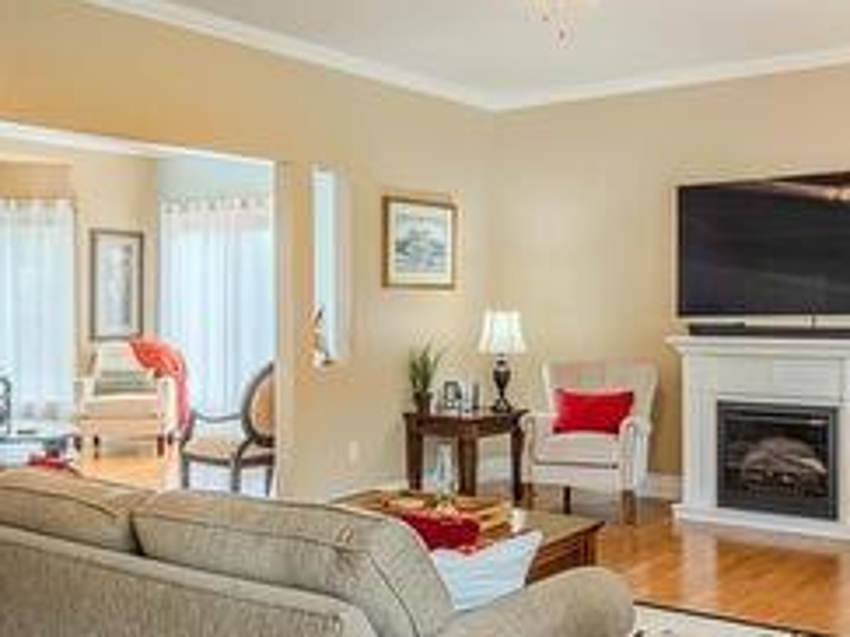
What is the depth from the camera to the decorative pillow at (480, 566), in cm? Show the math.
Edge pixels: (432, 561), (542, 537)
Actual size across the view ≈ 24.5 cm
Apparent size = sqrt((542 - 432)^2 + (561 - 537)^2) = 113 px
Focal length ≈ 990 px
Distance from the camera = focal length * actual size / apparent size = 990 * 24.5 / 113 = 214.6 cm
